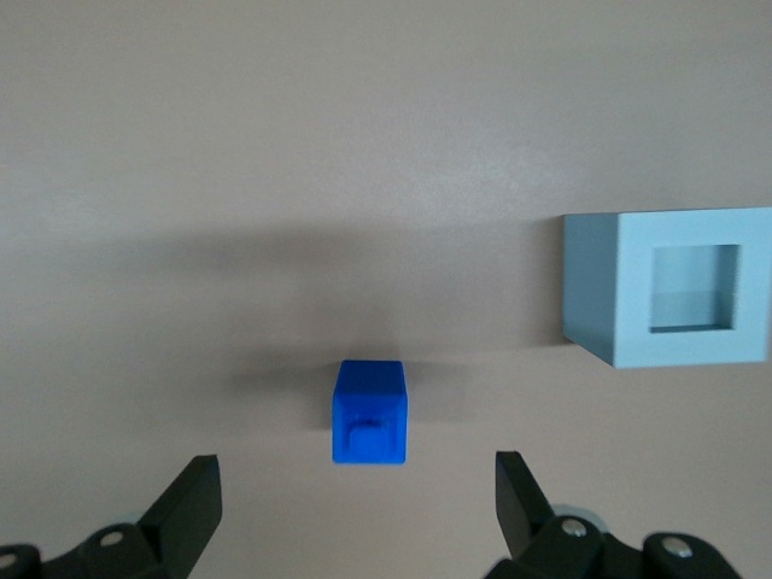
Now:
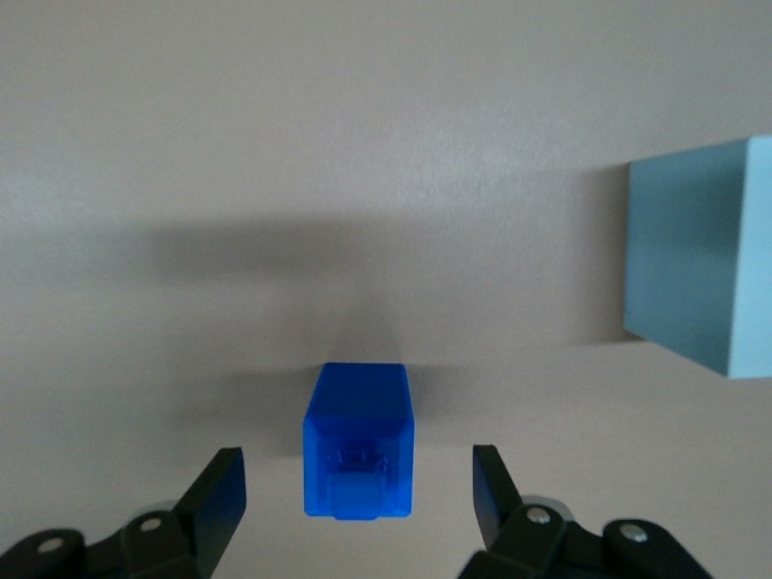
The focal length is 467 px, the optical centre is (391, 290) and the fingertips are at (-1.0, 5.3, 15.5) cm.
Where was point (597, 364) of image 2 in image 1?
[544, 361]
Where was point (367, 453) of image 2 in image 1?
[375, 417]
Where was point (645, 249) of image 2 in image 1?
[574, 279]
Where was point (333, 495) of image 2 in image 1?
[353, 444]
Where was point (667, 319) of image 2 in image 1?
[585, 329]
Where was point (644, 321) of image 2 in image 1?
[574, 330]
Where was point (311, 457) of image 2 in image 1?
[338, 421]
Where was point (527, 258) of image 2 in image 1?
[491, 283]
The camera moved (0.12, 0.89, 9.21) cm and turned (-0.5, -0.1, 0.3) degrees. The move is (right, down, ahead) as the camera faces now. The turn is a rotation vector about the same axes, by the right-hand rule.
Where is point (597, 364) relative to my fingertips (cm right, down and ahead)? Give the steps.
In image 1: (544, 361)
Lens distortion: small
Corrected for the turn = (544, 361) rotated by (0.5, 0.1, -0.3) degrees = (545, 356)
Parallax in x = 545 - 597 = -52 px
Pixels from centre = 545 - 391 = 154 px
Depth = (focal length * move right - pixels from centre * move ahead) / parallax = (467 * 0.12 - 154 * 9.21) / (-52) = (56.04 - 1418.34) / (-52) = -1362.3 / (-52) = 26.2 cm
Right of the camera ~ 11.7 cm
Down from the camera ~ 4.2 cm
From the fingertips = (right, down, depth) - fingertips = (11.7, 4.2, 26.2) - (-1.0, 5.3, 15.5) = (12.7, -1.1, 10.7) cm
Would closing now pinch that exact spot? no
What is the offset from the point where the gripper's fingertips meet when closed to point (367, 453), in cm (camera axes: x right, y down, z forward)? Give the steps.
In image 1: (375, 417)
Lens distortion: small
Corrected for the turn = (375, 417) rotated by (0.5, 0.1, -0.3) degrees = (377, 413)
Parallax in y = 413 - 453 = -40 px
Pixels from centre = 413 - 290 = 123 px
Depth = (focal length * move down - pixels from centre * move ahead) / parallax = (467 * 0.89 - 123 * 9.21) / (-40) = (415.63 - 1132.83) / (-40) = -717.2 / (-40) = 17.9 cm
Right of the camera = (x - centre x) * depth / focal length = (367 - 391) * 17.9 / 467 = -0.9 cm
Down from the camera = (y - centre y) * depth / focal length = (453 - 290) * 17.9 / 467 = 6.2 cm
From the fingertips = (right, down, depth) - fingertips = (-0.9, 6.2, 17.9) - (-1.0, 5.3, 15.5) = (0.1, 0.9, 2.4) cm
Would closing now pinch that exact spot? no
